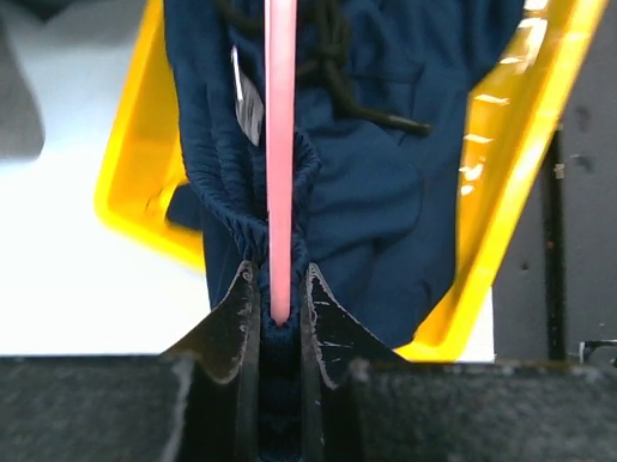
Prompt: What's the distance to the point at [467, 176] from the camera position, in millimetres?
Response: approximately 301 millimetres

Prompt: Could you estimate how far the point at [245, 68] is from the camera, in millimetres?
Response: approximately 199 millimetres

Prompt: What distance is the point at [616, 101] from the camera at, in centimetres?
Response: approximately 28.2 centimetres

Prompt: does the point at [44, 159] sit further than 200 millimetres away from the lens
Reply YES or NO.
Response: YES

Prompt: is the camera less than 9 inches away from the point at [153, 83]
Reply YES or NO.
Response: NO

